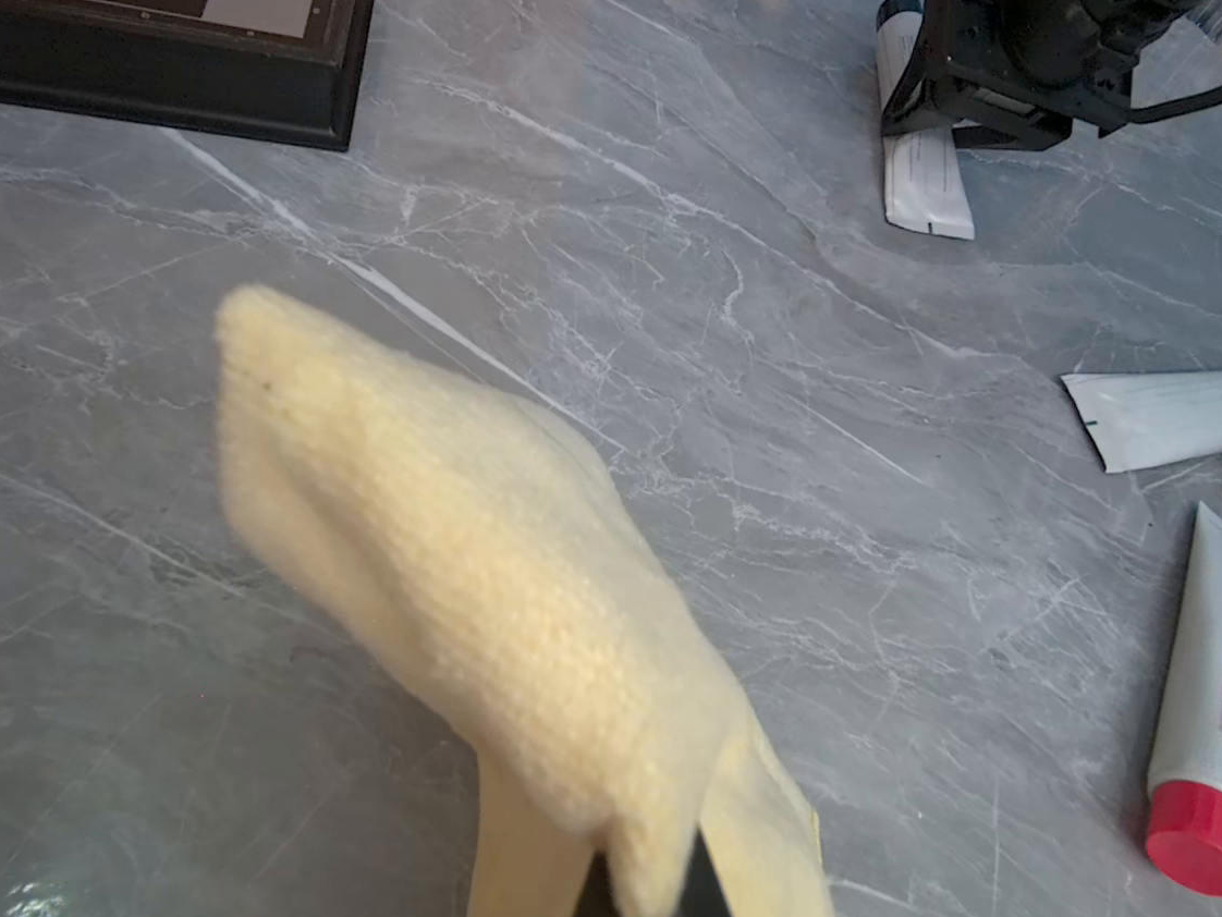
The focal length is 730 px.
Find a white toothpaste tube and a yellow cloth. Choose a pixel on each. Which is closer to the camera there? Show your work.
White toothpaste tube: at (1160, 418), depth ≈ 34.3 cm
Yellow cloth: at (558, 623), depth ≈ 8.5 cm
Comparison: 8.5 < 34.3
Closer: yellow cloth
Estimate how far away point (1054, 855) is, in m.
0.240
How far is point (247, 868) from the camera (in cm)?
18.5
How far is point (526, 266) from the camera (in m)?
0.308
